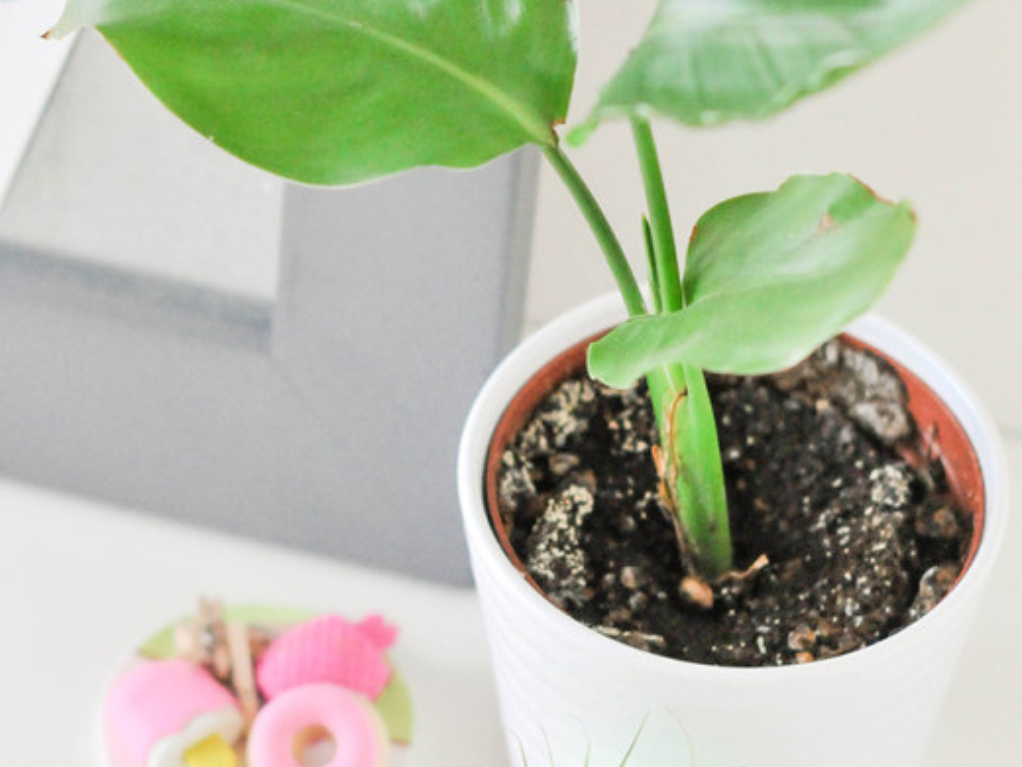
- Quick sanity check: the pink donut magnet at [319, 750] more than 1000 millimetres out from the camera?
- No.
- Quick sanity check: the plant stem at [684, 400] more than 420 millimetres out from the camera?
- Yes.
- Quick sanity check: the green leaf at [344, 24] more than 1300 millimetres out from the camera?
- No.
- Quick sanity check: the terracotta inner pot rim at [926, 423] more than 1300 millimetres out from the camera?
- No.
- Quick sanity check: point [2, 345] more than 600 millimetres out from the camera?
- Yes.
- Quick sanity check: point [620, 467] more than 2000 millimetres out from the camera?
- No.
